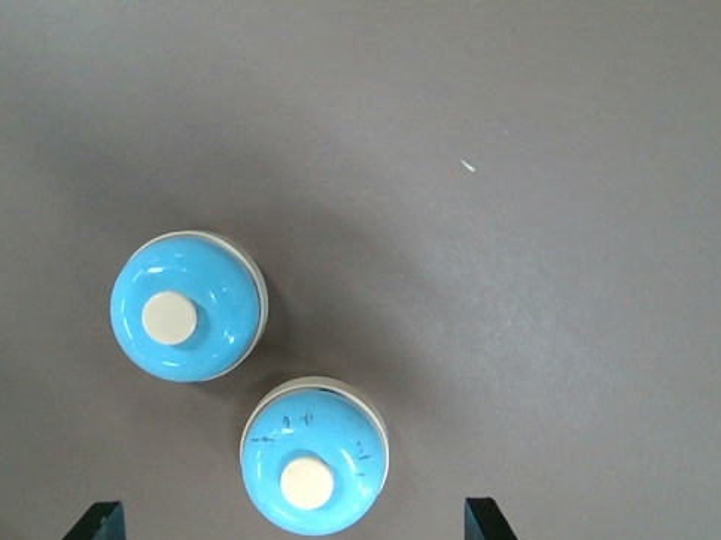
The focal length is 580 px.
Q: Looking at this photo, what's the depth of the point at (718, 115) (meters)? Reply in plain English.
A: The distance between the lens and the point at (718, 115) is 0.243 meters.
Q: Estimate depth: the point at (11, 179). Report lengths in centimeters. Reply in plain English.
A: The camera is separated from the point at (11, 179) by 24.6 centimeters.
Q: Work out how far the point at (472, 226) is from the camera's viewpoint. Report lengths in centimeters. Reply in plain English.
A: The estimated depth of the point at (472, 226) from the camera is 24.5 centimeters.
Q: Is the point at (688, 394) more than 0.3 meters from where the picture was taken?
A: no
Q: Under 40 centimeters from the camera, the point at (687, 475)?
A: yes
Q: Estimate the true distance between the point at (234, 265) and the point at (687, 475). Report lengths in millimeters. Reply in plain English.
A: The 3D distance between the point at (234, 265) and the point at (687, 475) comes to 212 millimeters.
